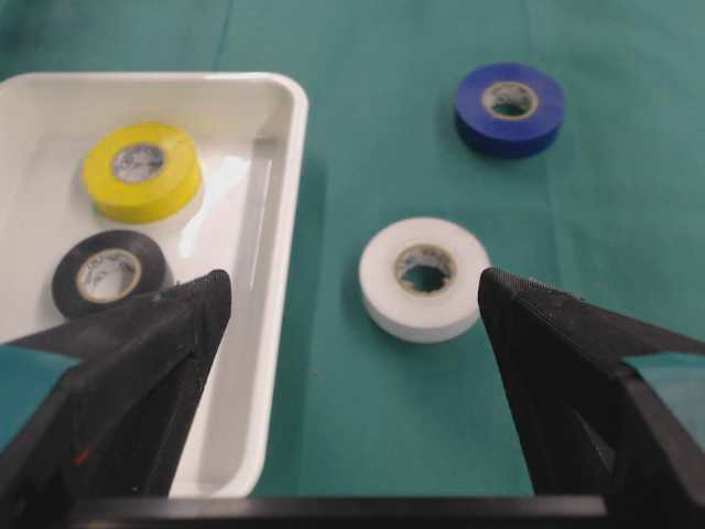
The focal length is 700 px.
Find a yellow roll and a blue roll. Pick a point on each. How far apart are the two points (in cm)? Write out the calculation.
Yellow roll: pixel (143, 171), depth ~ 45.7 cm
Blue roll: pixel (510, 105), depth ~ 49.8 cm
Difference across the image ~ 25.5 cm
Depth difference = 49.8 - 45.7 = 4.1 cm
Straight-line distance = sqrt(difference across the image**2 + depth difference**2) = sqrt(25.5**2 + 4.1**2) = 25.8 cm
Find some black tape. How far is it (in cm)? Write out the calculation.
Position in the image: (133, 247)
Opposite edges: (52, 291), (160, 249)
Apparent span = sqrt((160 - 52)**2 + (291 - 249)**2) = 116 px
Physical span ~ 6.6 cm
Depth = focal length * physical span / apparent span = 700 * 6.6 / 116 = 39.8 cm
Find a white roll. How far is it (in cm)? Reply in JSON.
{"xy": [422, 316], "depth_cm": 39.1}
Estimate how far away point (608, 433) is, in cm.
9.8
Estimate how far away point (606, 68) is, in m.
0.52
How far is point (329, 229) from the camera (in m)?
0.45
